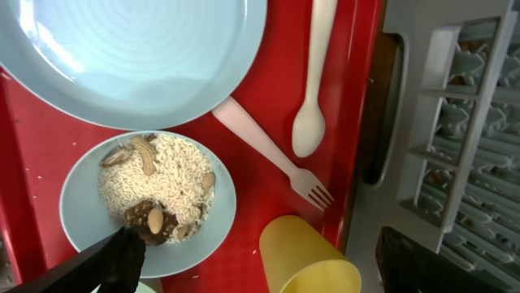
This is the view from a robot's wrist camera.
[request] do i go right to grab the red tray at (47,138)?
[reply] no
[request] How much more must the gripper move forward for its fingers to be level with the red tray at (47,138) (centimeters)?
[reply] 11.0 cm
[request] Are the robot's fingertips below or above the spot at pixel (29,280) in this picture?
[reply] above
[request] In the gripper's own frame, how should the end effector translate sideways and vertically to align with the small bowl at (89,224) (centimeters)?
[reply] 12.8 cm to the left and 6.6 cm down
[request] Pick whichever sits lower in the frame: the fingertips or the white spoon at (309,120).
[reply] the fingertips
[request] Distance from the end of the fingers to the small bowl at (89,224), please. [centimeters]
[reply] 16.5 cm
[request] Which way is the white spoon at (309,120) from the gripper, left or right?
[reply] right
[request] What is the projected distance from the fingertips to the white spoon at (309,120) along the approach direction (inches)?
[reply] 6.3 in
